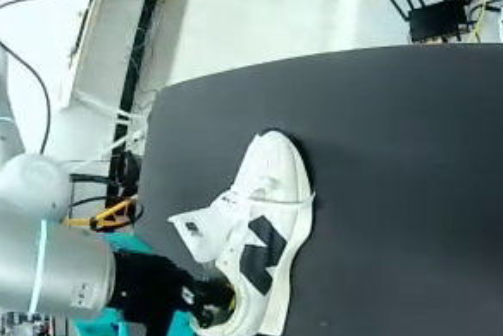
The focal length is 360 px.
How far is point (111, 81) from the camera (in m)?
3.128
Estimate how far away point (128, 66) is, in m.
3.184
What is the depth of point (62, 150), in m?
2.975
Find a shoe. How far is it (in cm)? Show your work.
Pixel: (252, 233)
Edges: (192, 254), (312, 224)
Apparent size = sqrt((312 - 192)^2 + (254 - 224)^2) = 124 px
Physical size ≈ 15.5 cm
Distance from the camera = focal length * physical size / apparent size = 360 * 15.5 / 124 = 45.0 cm
